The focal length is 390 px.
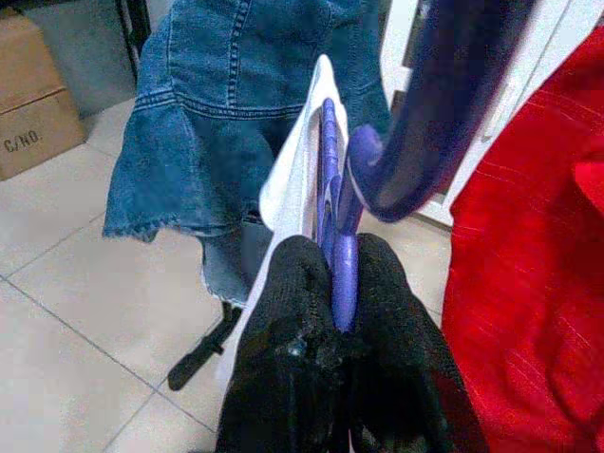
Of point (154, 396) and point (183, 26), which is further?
point (154, 396)

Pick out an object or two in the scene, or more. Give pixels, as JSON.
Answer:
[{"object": "purple hanger", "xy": [335, 188]}]

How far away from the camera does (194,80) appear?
12.05 inches

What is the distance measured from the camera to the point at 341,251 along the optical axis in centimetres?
7.8

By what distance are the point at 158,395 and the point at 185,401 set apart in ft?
0.20

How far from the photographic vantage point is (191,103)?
31.2cm

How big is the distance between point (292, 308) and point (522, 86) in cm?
99.7

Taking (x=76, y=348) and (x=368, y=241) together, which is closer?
(x=368, y=241)

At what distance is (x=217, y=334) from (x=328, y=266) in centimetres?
89.9

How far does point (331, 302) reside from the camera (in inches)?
2.85

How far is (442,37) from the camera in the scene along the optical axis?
63 mm

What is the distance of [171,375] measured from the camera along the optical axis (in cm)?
84.5

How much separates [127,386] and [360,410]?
0.93 metres

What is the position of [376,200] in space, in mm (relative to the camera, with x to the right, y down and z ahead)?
(12, -4, 63)

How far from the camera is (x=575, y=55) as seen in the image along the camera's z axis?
14.13 inches

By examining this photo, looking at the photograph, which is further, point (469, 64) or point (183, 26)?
point (183, 26)

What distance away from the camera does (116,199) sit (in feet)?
1.11

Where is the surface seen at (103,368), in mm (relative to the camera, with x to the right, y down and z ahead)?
(-443, 317, 858)
